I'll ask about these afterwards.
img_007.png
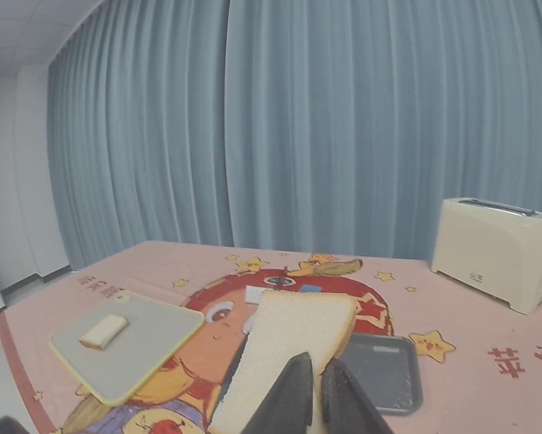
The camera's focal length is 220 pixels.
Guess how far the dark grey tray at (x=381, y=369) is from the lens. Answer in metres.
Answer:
0.19
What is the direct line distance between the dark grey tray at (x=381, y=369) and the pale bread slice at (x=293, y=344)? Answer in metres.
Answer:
0.19
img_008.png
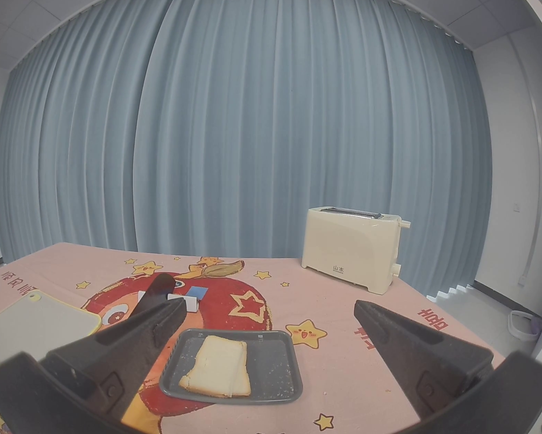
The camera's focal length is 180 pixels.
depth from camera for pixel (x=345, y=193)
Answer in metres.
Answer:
1.04
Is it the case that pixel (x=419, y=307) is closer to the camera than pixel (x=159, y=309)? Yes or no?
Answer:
No
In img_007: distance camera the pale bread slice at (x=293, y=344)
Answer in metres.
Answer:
0.09
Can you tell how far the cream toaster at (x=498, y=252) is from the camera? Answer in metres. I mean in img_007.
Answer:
0.25
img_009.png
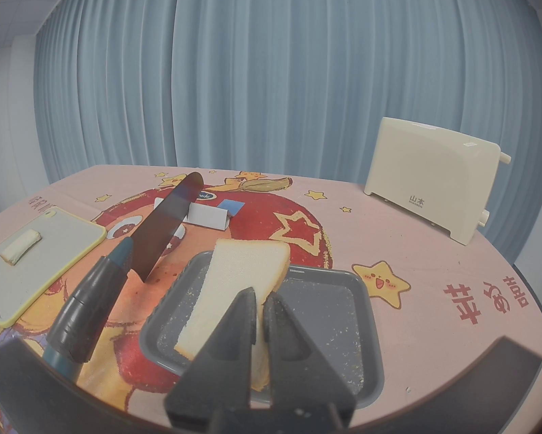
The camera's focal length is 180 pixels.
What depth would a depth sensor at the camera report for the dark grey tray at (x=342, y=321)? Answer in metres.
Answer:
0.12
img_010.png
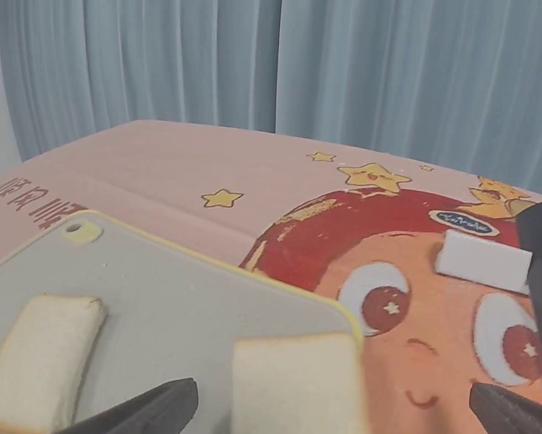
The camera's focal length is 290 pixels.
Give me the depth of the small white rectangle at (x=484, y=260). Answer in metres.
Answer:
0.15
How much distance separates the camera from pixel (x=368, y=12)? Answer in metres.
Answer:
0.70
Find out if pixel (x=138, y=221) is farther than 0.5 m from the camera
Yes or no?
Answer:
No
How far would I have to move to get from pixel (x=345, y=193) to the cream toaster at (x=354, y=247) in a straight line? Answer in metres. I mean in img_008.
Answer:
0.76
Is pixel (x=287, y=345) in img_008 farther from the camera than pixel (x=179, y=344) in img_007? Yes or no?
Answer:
No
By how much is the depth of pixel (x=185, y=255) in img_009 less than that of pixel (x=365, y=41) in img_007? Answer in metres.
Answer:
0.62
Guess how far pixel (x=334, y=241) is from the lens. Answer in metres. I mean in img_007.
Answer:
1.06
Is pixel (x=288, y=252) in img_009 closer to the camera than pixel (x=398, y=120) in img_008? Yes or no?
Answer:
Yes
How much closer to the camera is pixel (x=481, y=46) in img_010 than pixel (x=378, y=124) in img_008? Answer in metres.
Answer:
0.38
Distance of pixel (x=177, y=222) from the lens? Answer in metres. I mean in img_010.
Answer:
0.23
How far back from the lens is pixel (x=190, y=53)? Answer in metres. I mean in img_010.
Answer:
1.07
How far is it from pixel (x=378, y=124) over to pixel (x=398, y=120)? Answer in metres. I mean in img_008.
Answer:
0.18
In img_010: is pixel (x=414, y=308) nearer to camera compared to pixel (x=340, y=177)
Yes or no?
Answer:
Yes
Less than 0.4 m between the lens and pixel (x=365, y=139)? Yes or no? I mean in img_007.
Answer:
No
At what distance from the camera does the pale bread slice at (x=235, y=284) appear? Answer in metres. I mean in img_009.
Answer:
0.10
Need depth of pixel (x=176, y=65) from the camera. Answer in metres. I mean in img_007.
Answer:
1.24
